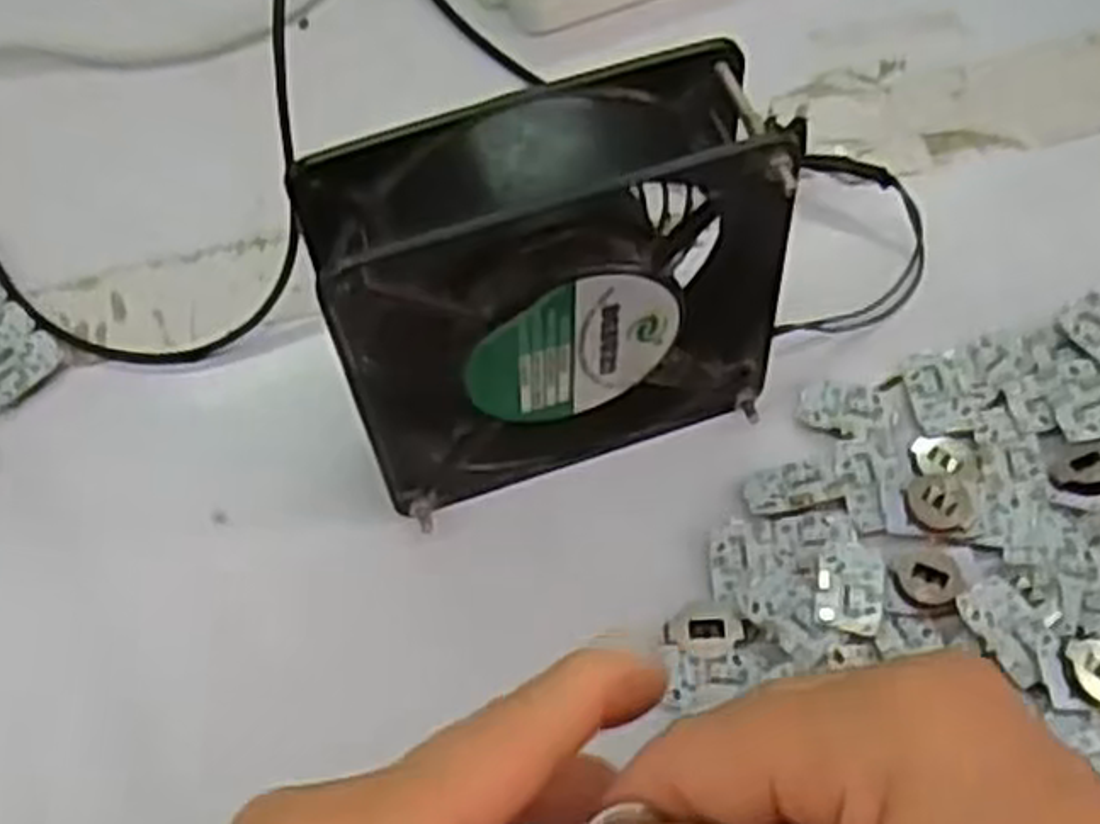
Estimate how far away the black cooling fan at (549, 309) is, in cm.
33.9
